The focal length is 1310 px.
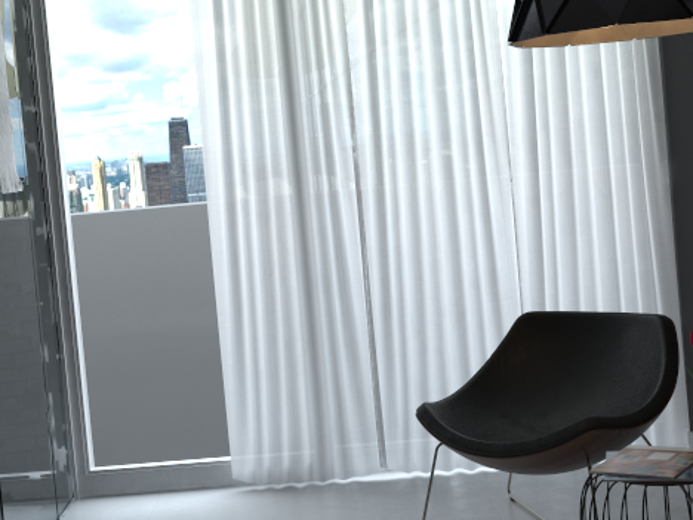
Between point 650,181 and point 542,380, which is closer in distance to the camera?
point 542,380

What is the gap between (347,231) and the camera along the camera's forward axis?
530cm

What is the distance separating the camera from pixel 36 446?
4.75 meters

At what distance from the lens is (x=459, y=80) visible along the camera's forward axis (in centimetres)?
523

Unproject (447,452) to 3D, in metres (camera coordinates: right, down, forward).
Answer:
(0.40, 0.77, 5.34)

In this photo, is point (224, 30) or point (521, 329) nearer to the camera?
point (521, 329)

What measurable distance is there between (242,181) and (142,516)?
4.50 feet

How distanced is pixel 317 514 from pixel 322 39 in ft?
6.11

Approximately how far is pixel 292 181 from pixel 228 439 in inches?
43.9

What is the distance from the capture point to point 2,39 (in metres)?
4.69

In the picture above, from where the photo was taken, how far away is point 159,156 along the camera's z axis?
536cm

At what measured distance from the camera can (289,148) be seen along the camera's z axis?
207 inches

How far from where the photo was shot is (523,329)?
4830mm

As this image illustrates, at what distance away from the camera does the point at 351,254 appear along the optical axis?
17.4ft

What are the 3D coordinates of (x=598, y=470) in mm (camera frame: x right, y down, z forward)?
(650, 543, 3466)

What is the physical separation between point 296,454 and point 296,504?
299mm

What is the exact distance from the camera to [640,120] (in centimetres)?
531

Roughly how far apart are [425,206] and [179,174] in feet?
3.33

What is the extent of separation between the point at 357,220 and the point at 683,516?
1661mm

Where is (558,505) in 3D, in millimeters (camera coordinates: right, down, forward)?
(757, 880, 4791)

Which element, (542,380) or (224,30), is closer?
(542,380)
